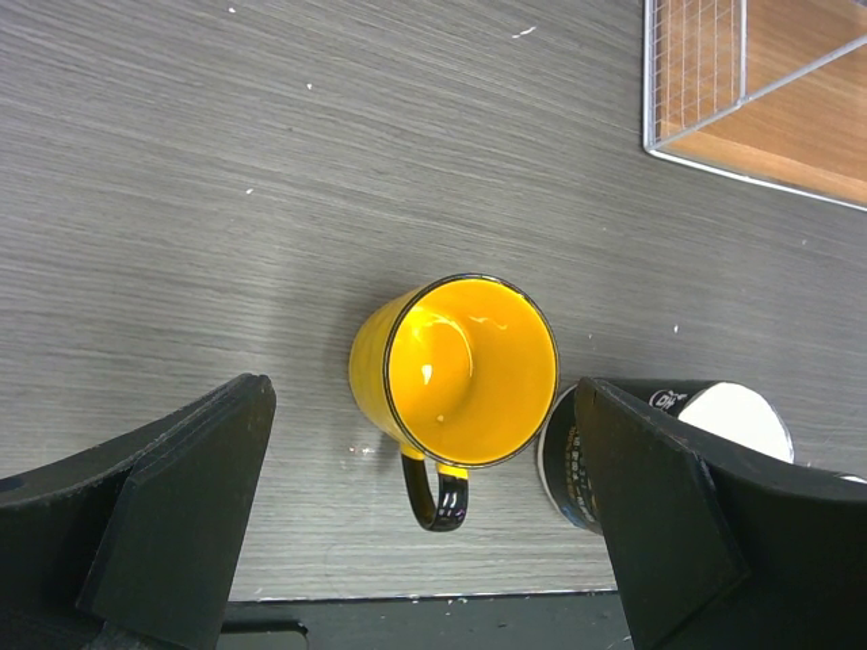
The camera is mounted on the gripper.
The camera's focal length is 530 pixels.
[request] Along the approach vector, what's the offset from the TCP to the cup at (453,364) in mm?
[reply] 106
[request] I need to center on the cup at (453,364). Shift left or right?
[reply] right
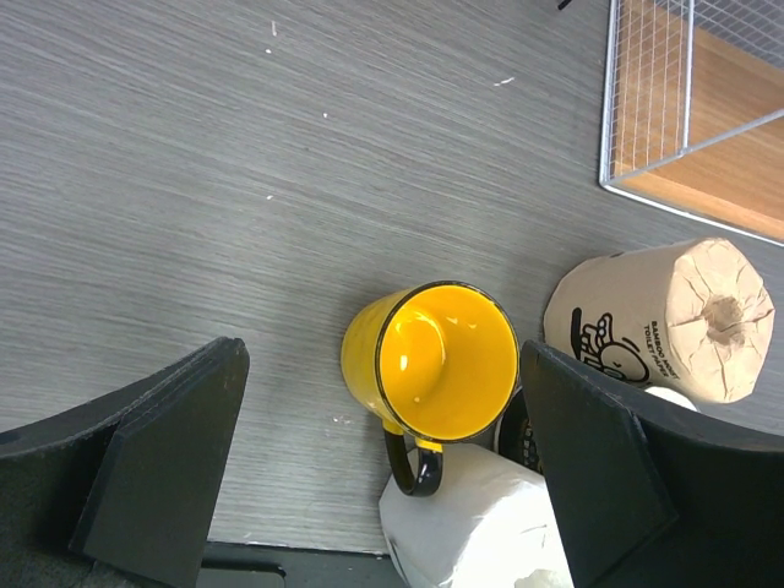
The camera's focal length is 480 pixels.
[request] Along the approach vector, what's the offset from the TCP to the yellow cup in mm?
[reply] 102
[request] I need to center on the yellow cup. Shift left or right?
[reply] right
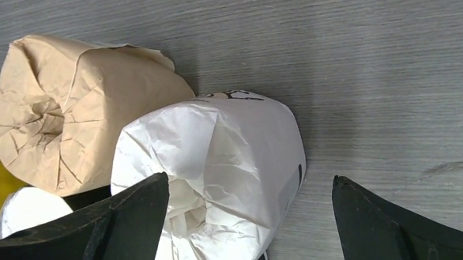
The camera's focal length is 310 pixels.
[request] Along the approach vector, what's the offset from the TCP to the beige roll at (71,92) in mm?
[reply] 63
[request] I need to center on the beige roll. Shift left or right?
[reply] left
